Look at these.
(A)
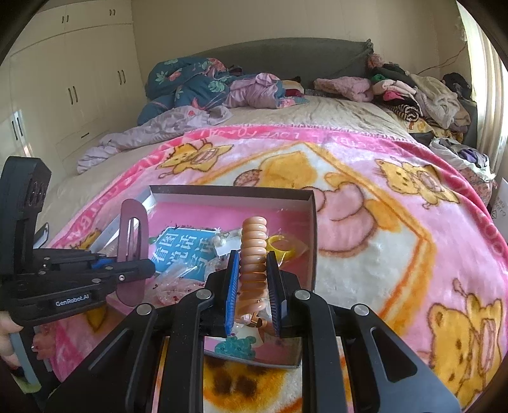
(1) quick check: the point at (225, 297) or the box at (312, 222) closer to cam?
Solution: the point at (225, 297)
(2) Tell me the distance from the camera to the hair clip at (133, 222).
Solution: approximately 16.5cm
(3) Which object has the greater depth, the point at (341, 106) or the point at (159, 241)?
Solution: the point at (341, 106)
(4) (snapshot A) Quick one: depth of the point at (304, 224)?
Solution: approximately 26.4cm
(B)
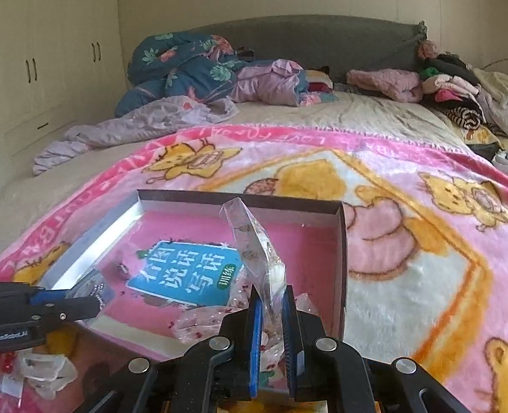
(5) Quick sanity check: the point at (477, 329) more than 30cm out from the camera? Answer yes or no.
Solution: no
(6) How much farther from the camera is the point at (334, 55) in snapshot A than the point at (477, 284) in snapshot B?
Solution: 105.9cm
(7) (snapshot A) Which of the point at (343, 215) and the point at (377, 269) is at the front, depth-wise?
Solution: the point at (377, 269)
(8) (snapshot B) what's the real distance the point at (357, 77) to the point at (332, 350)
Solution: approximately 176.7cm
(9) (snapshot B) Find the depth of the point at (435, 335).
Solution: approximately 16.3cm
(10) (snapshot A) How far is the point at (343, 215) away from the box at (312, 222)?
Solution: approximately 7.5cm
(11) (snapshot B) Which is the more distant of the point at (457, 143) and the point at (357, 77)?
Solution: the point at (357, 77)
